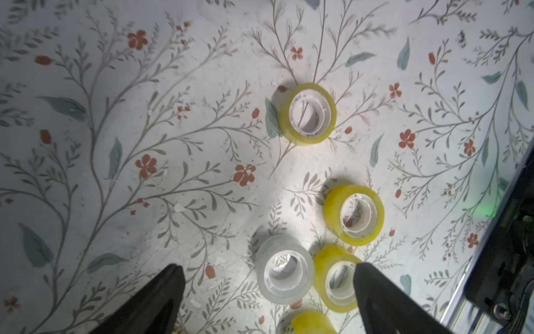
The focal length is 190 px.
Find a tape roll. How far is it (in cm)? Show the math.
Pixel: (310, 96)
Opposite edges: (290, 141), (326, 91)
Size in the image = sqrt((326 - 290)^2 + (141 - 91)^2) = 62 px
Physical size ≈ 4.8 cm
Depth = focal length * physical size / size in the image = 190 * 4.8 / 62 = 14.7 cm
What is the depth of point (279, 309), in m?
0.17
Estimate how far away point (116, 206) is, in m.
0.14
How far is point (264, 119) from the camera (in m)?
0.16
